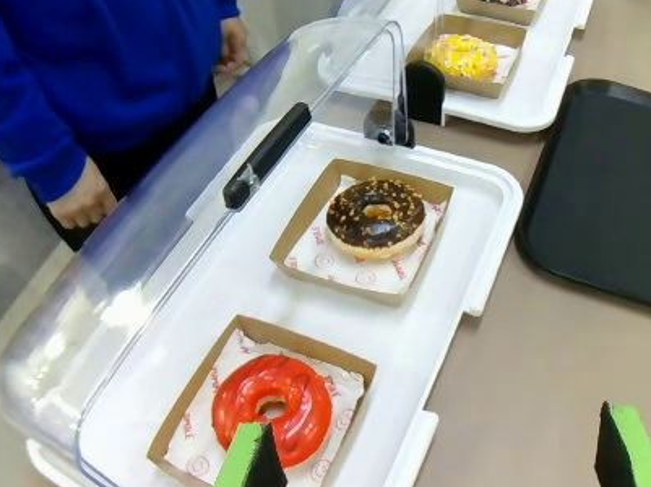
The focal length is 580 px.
### Does the brown donut near (377, 216) fit in 7cm of space side to side? (yes/no)
no

### Find the real distance, not the image one, between the black tray near (643, 197) and the brown donut near (377, 216). Give it in centimeters. Digits only.
29.6

### Do you think the red-glazed donut near (271, 379) or the brown donut near (377, 216) is closer to the camera?
red-glazed donut

